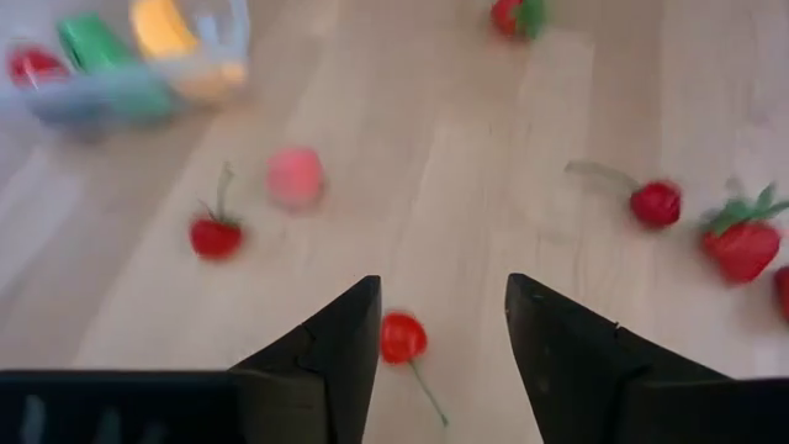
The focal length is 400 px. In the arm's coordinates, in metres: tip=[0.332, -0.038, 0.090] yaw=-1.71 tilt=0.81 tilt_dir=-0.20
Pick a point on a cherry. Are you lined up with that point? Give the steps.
Cherry: pixel (401, 336)
Going straight down, the gripper lands at: (410, 347)
Offset right in the image: about -0.004 m
Offset up in the image: about 0.006 m
Image right, in the arm's axes = (cos(yaw), sin(yaw)) = (cos(-1.71), sin(-1.71)) = (-0.139, -0.990)
Image up, in the arm's axes = (-sin(yaw), cos(yaw)) = (0.990, -0.139)
Move = offset right * image right + offset up * image up = -0.004 * (-0.139, -0.990) + 0.006 * (0.990, -0.139) = (0.006, 0.003) m
Goal = tip + move = (0.332, -0.038) + (0.006, 0.003) = (0.338, -0.035) m
Length of the move = sqrt(0.006^2 + 0.003^2) = 0.007 m
Lined up (within 0.02 m)? 0.007 < 0.02, so yes
